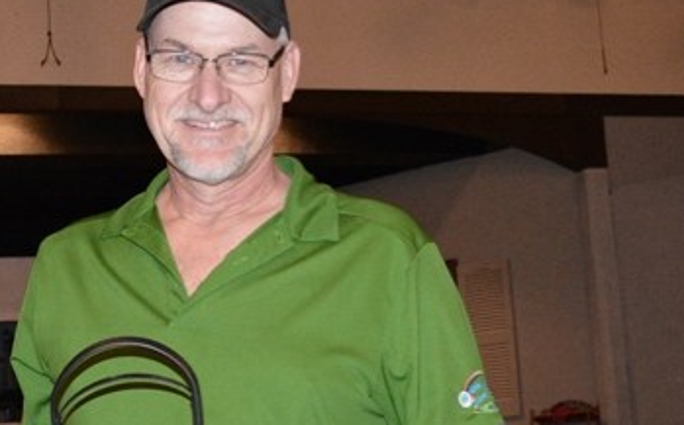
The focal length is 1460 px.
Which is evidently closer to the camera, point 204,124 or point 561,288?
point 204,124

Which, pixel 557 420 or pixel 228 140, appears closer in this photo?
pixel 228 140

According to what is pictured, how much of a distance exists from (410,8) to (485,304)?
210 centimetres

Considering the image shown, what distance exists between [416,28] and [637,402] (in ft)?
9.39

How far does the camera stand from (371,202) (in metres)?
1.38

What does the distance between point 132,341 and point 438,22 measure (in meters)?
8.88

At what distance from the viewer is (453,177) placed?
34.6ft

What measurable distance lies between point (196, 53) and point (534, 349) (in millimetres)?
8955

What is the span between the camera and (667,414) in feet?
32.0

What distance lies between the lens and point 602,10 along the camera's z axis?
10306mm

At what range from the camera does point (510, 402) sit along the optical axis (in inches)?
398

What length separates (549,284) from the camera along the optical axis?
10.1 m

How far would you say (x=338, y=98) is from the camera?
955 centimetres

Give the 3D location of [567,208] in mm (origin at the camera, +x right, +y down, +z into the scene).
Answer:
(1517, -20, 10137)

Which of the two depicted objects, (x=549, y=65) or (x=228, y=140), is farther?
(x=549, y=65)

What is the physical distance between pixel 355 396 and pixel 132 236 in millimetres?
286

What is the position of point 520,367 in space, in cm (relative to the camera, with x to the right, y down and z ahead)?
(121, 106, 1012)

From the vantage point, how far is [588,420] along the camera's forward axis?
9.77 m

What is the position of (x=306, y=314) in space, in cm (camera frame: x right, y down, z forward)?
(-3, 9, 123)

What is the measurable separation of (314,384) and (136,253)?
254 millimetres

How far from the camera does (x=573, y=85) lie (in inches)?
399
